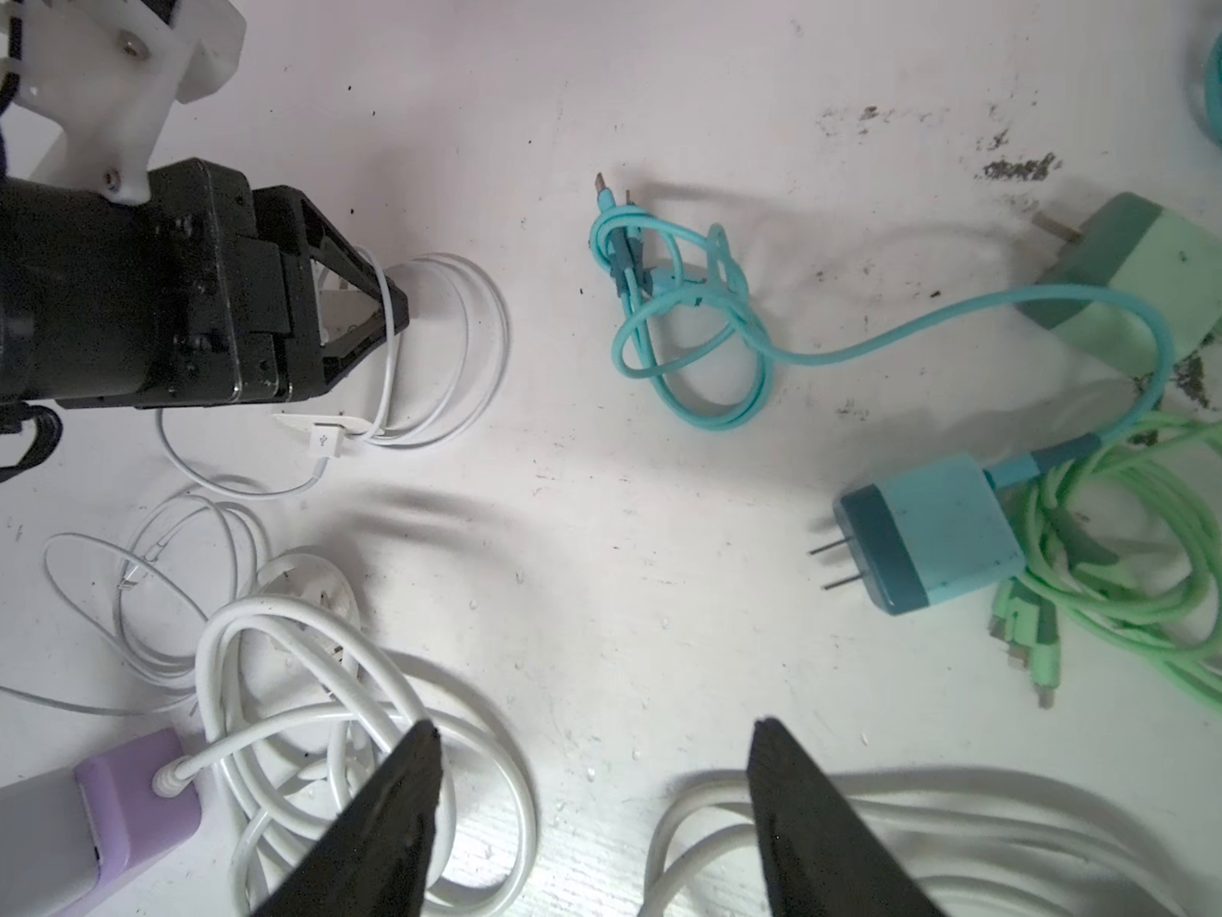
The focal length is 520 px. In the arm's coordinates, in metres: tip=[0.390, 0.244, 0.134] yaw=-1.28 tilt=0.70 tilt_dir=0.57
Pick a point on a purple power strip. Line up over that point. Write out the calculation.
Purple power strip: at (27, 826)
Where the gripper would land: (659, 643)
Gap right in the picture ≈ -0.247 m
Gap up in the picture ≈ -0.065 m
Picture right, in the arm's axes = (cos(yaw), sin(yaw)) = (cos(-1.28), sin(-1.28)) = (0.287, -0.958)
Picture up, in the arm's axes = (-sin(yaw), cos(yaw)) = (0.958, 0.287)
Move = gap right * picture right + gap up * picture up = -0.247 * (0.287, -0.958) + (-0.065) * (0.958, 0.287) = (-0.133, 0.218) m
Target = tip + move = (0.390, 0.244) + (-0.133, 0.218) = (0.257, 0.462) m
Length of the move = sqrt((-0.133)^2 + 0.218^2) = 0.255 m
Lined up to begin with (within 0.02 m)? 0.255 >= 0.02, so no
